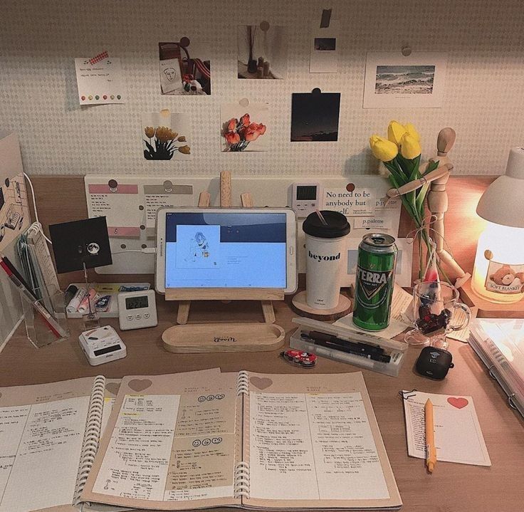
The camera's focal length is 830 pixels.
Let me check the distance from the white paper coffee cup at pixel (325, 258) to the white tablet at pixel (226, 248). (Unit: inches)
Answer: 6.6in
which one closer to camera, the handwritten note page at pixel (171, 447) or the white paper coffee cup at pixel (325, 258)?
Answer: the handwritten note page
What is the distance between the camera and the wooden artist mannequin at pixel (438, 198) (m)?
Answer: 1.435m
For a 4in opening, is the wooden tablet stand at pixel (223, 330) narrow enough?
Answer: no
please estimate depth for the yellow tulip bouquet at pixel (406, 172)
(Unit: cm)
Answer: 142.2cm
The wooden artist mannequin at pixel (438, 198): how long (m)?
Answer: 0.266m
